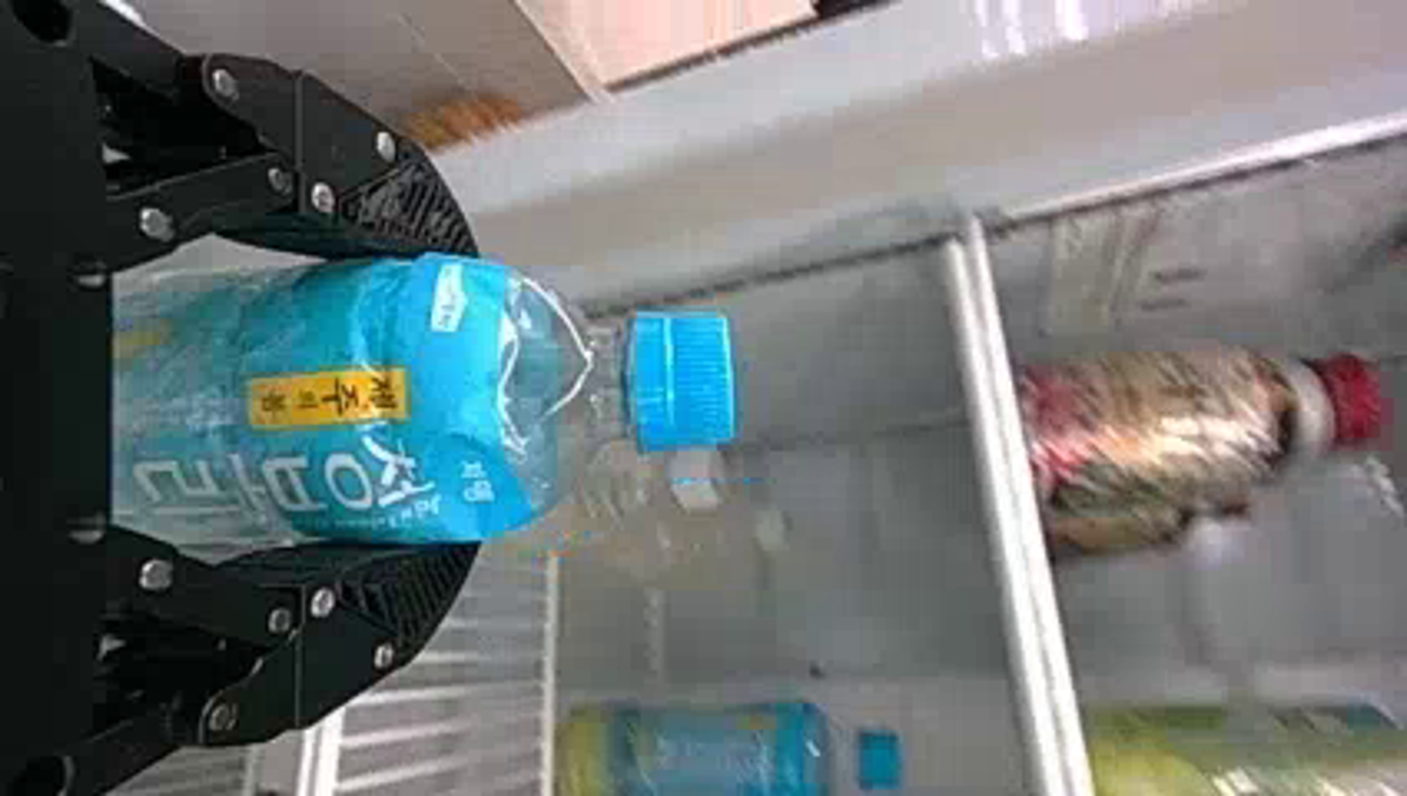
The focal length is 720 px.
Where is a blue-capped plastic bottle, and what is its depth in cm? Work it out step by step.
Pixel: (370, 399)
Endpoints: (418, 260), (427, 542)
Span in the image = √((427 − 418)² + (542 − 260)²) = 282 px
Actual span ≈ 5.8 cm
Depth = focal length × actual span / span in the image = 720 × 5.8 / 282 = 14.8 cm
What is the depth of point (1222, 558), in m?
0.50
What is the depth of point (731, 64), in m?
0.26
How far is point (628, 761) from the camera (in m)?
0.42
